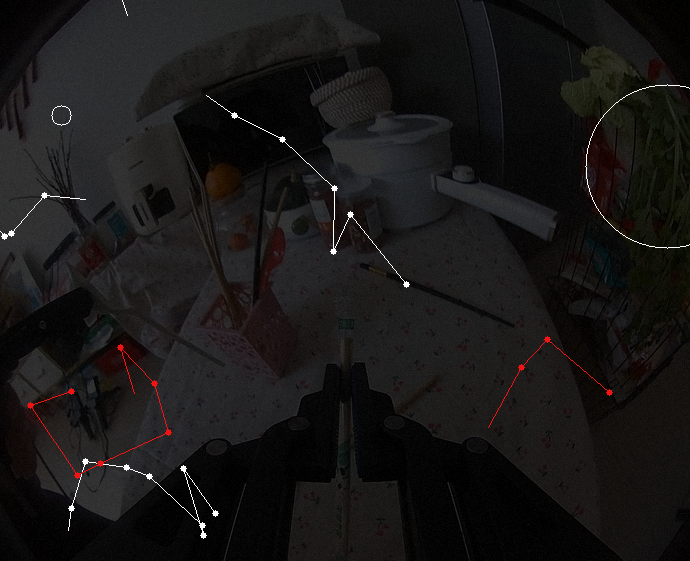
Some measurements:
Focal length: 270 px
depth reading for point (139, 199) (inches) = 18.9
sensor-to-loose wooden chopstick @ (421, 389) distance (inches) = 10.4
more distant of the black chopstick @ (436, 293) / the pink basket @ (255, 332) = black chopstick
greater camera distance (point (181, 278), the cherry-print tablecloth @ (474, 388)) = point (181, 278)
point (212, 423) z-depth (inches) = 11.3
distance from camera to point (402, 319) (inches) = 13.3
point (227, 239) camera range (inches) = 21.6
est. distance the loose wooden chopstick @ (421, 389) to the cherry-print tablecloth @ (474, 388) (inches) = 2.3
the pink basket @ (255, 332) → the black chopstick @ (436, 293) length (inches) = 9.3
